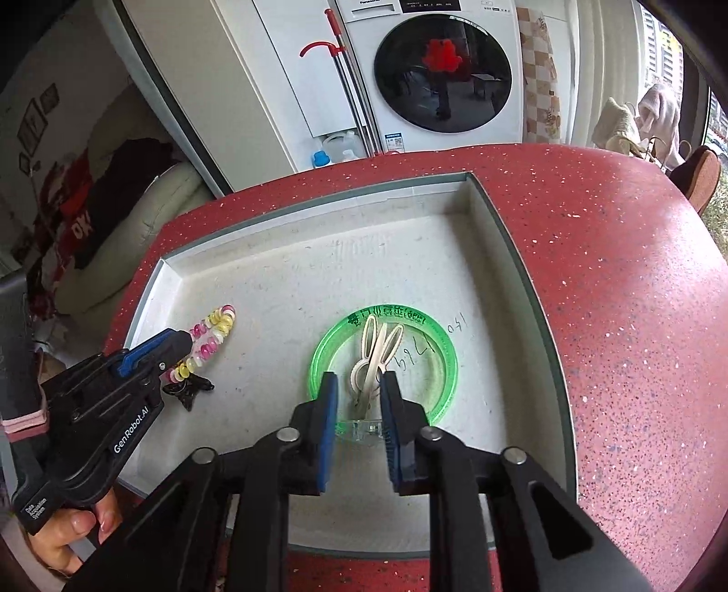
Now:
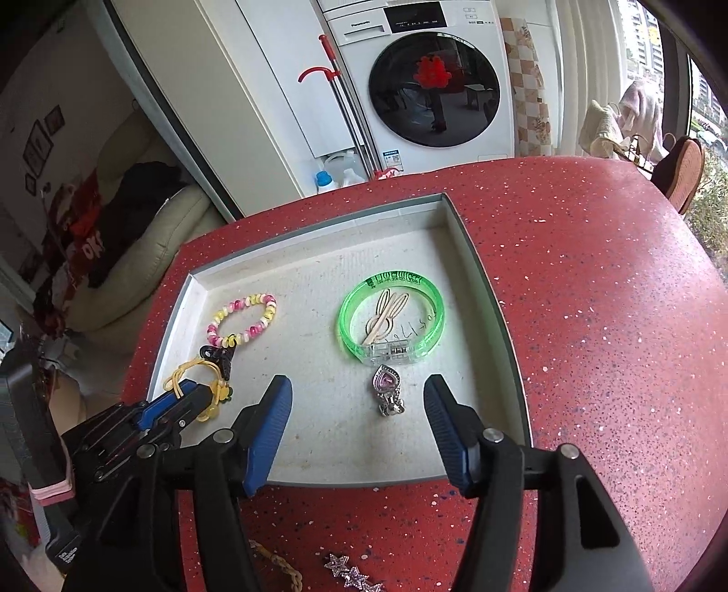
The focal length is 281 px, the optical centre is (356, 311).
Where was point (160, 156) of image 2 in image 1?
[153, 133]
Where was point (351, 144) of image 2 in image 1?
[352, 124]
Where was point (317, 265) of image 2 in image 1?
[308, 252]
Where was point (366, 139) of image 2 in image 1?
[368, 119]
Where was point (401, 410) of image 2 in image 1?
hidden
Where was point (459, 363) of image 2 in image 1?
[486, 389]
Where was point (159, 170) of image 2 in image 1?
[151, 146]
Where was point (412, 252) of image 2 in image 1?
[426, 242]
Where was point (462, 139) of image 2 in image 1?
[467, 126]
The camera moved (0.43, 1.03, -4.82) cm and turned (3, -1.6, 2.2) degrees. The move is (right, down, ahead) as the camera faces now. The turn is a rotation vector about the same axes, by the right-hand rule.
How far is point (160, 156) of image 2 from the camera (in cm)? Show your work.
Match in image 1: (153, 133)
Lens distortion: too large to triangulate
Estimated depth ≈ 90.7 cm
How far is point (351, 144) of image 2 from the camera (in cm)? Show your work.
Match in image 1: (352, 124)
Lens distortion: too large to triangulate
Estimated depth ≈ 102.2 cm
